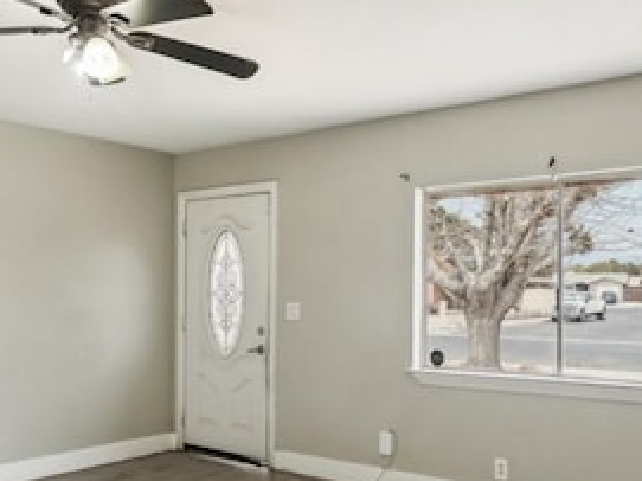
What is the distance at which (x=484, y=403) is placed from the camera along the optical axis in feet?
14.1

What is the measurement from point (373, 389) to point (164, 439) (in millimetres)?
2171

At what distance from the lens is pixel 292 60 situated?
3.69 metres

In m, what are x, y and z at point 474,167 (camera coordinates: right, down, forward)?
(0.99, -0.45, 4.49)

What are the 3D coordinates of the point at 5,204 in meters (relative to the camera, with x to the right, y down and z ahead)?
(-2.25, -0.23, 5.00)

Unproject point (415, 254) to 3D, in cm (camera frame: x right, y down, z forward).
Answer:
(65, 11, 472)

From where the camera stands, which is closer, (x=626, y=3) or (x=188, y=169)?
(x=626, y=3)

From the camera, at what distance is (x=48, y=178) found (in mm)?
5281

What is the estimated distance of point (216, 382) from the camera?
5761 millimetres

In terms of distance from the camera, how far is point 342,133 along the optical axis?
516 cm

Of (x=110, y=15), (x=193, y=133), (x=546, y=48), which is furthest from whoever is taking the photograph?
(x=193, y=133)

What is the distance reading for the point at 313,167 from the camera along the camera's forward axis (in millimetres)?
5291

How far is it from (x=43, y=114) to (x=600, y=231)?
146 inches

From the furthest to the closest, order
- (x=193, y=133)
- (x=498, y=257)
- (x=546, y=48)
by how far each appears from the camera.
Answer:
(x=193, y=133)
(x=498, y=257)
(x=546, y=48)

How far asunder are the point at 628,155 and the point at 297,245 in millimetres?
2426

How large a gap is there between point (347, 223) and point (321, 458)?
1.75m

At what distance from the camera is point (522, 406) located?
4132mm

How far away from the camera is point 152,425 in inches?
230

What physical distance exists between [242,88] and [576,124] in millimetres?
1967

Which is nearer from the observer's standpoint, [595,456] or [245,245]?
[595,456]

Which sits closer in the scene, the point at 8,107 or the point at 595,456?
the point at 595,456

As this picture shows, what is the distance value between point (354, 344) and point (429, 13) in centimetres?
254

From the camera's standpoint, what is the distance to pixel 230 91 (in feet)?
13.9
